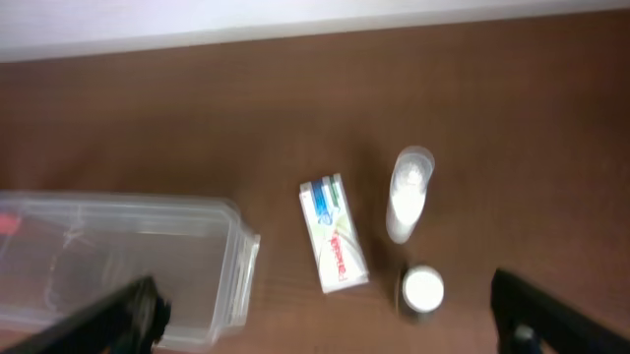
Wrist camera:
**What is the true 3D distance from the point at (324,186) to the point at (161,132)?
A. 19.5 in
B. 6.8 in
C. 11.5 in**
C

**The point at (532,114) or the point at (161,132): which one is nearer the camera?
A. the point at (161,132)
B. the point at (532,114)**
B

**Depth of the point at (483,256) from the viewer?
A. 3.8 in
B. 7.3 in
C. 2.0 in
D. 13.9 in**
D

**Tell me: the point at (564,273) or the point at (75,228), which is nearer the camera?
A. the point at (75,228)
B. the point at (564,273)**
B

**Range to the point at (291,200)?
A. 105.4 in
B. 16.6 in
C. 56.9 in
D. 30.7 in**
B

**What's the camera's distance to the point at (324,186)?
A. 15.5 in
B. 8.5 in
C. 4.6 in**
A

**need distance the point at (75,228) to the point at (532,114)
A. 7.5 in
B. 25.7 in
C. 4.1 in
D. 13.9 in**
B

